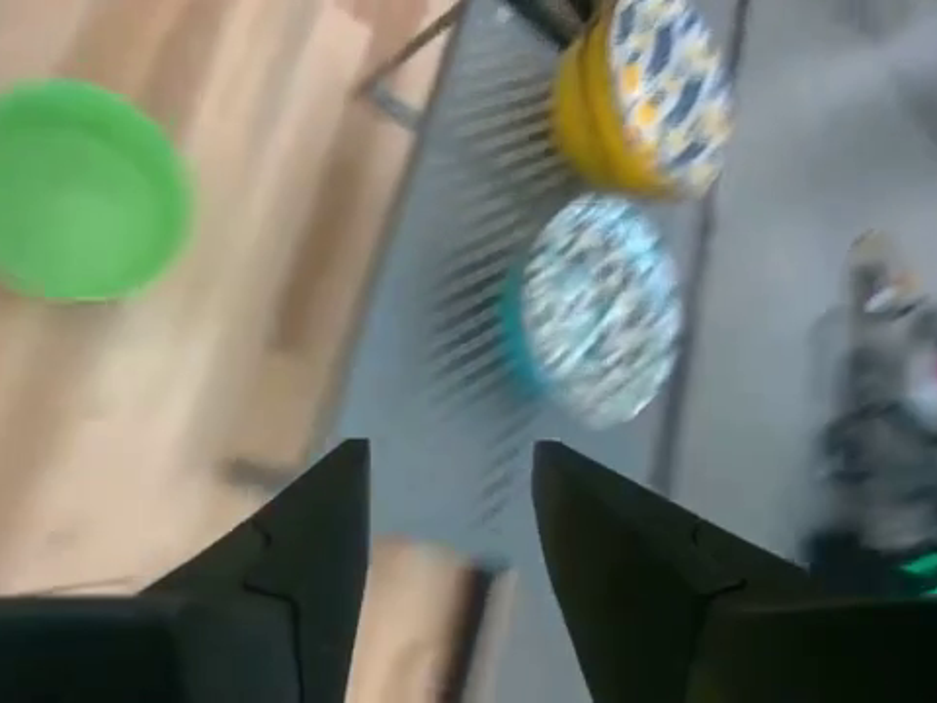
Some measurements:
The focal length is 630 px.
How far does the hand have to reach forward to get level with the green bowl at pixel (65, 182)?
0.289 meters

How far do I need to slide sideways to line up with the green bowl at pixel (65, 182)?
Left: 0.206 meters

In this image, is the blue-and-white patterned mini bowl at pixel (594, 311) less than 0.13 meters from the tips of the fingers? (Y/N)
N

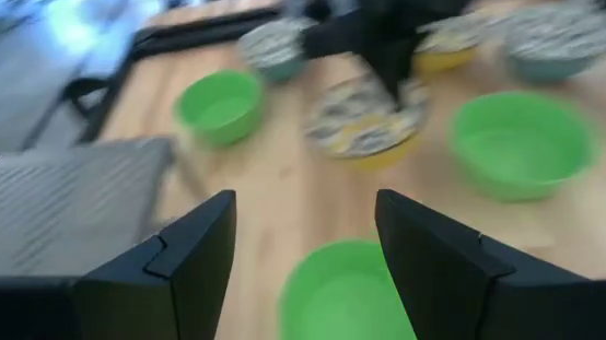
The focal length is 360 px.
How far does the hand have to reach forward to get level with the plain green bowl at pixel (221, 101)?
0.429 meters

How far do I need to slide sideways to line up with the plain green bowl at pixel (221, 101)?
Left: 0.094 meters

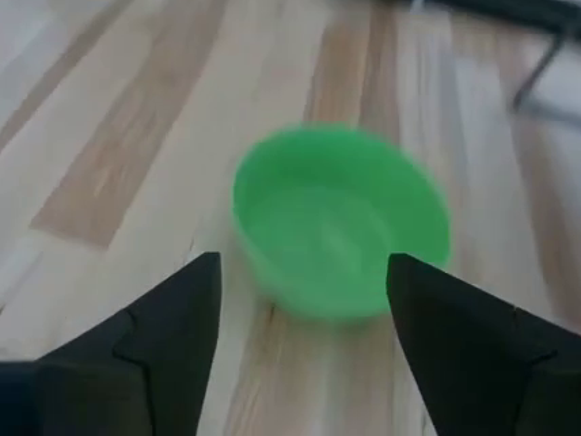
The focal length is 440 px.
How far does the hand have to reach forward to get level with the plain green bowl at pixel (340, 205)?
0.170 meters

How far do I need to slide sideways to line up with the plain green bowl?
Right: 0.039 meters

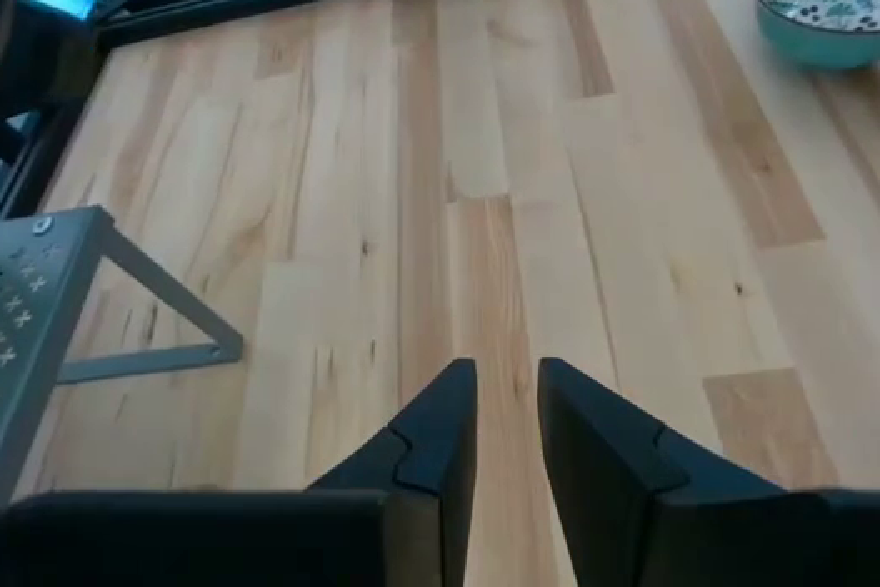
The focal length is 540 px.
How far does the hand have to reach forward to get level with the blue-and-white patterned mini bowl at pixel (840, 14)?
0.323 meters

How far do I need to slide sideways to line up with the blue-and-white patterned mini bowl?
Right: 0.256 meters

